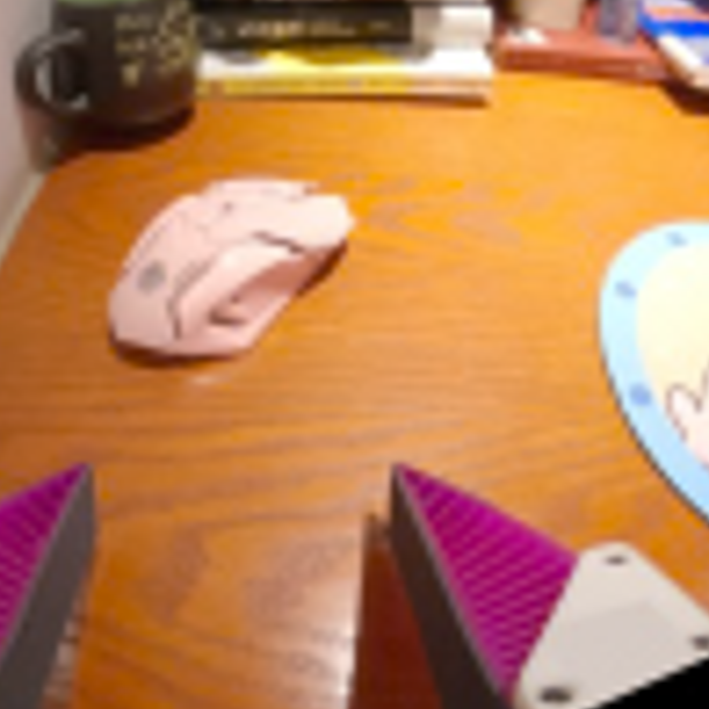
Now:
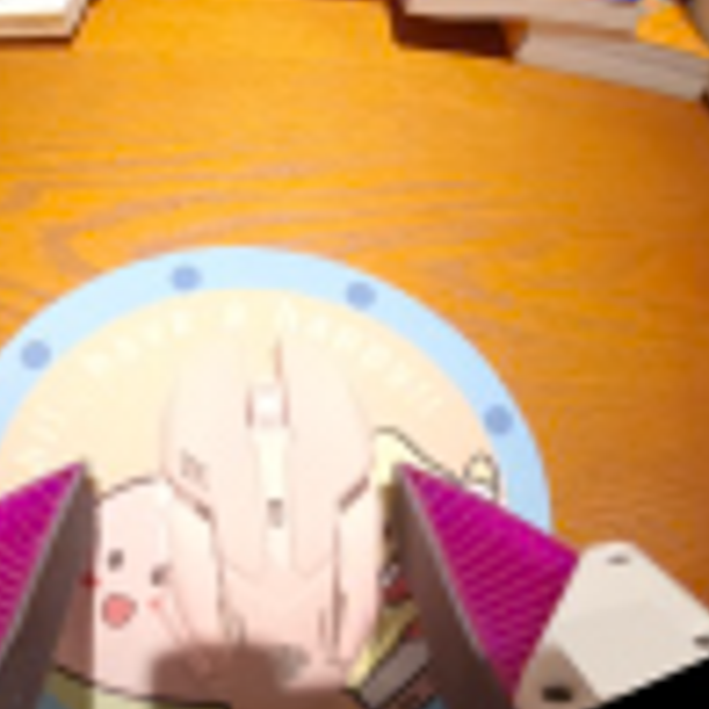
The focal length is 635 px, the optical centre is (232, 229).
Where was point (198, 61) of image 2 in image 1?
[584, 119]
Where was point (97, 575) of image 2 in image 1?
out of view
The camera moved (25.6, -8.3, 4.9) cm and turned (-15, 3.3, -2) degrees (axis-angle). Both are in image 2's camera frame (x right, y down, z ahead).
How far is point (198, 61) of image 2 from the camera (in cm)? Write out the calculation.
Same point in image 1: (584, 119)
Lens distortion: too large to triangulate
Depth ≈ 33.6 cm
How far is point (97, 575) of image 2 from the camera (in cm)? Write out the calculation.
Same point in image 1: out of view, so can't triangulate
Depth ≈ 18.5 cm
